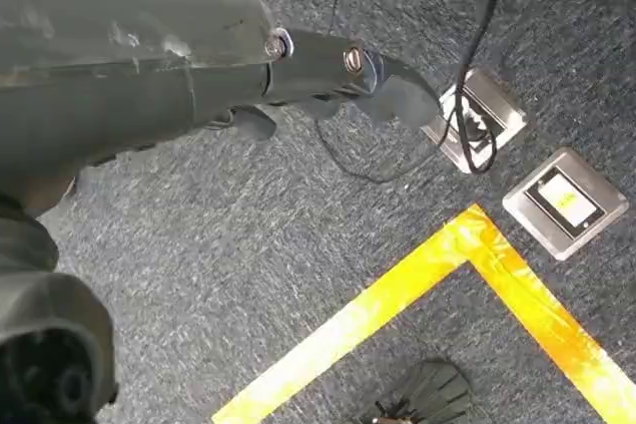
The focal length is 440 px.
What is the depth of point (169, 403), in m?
0.754
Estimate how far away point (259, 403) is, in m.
0.709
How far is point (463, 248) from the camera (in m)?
0.623
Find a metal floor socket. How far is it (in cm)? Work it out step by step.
Pixel: (563, 202)
Edges: (534, 235), (596, 172)
Size in the image = √((596 - 534)² + (235 - 172)²) = 88 px
True size ≈ 11.4 cm
Depth = focal length × true size / size in the image = 440 × 11.4 / 88 = 57.0 cm
